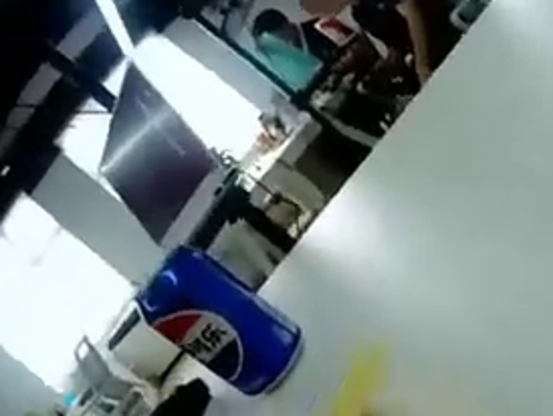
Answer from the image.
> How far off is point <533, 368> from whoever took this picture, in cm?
About 12.0 cm.
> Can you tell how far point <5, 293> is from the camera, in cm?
About 376.7 cm.
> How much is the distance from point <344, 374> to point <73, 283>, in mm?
About 4341 mm.
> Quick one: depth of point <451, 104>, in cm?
About 38.8 cm.
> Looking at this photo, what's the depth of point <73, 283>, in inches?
About 155.8 in.
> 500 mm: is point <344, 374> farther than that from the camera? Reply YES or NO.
NO.
